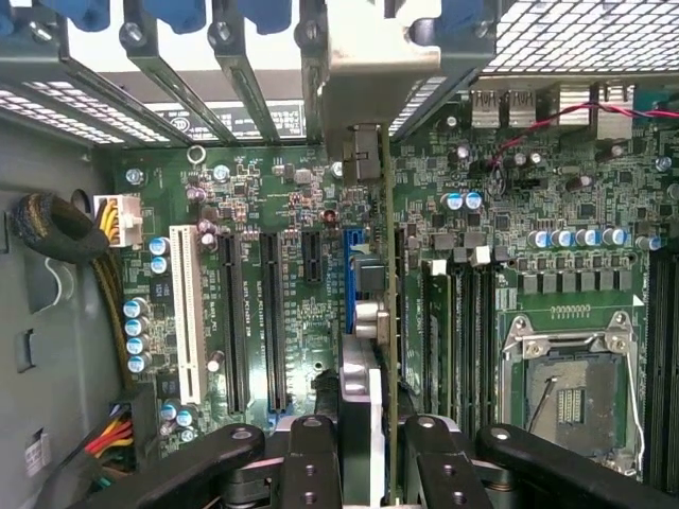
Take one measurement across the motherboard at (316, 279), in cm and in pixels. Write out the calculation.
Actual span ≈ 27.5 cm
Edges: (124, 270), (651, 295)
Apparent span = √((651 − 124)² + (295 − 270)²) = 528 px
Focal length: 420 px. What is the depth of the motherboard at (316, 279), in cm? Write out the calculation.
Depth = focal length × actual span / apparent span = 420 × 27.5 / 528 = 21.9 cm
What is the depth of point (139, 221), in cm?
19.5
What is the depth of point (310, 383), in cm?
21.4
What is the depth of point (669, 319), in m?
0.221
